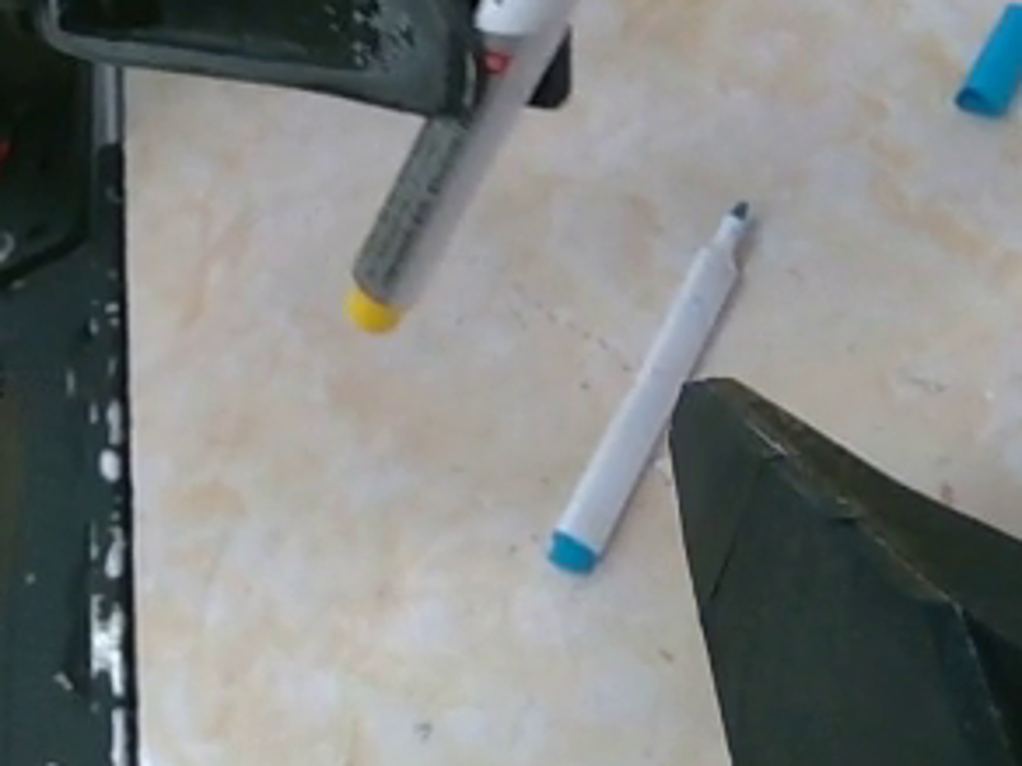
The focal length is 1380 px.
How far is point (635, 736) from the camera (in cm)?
31.6
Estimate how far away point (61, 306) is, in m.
0.50
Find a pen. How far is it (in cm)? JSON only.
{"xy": [638, 431], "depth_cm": 35.1}
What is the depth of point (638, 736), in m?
0.32
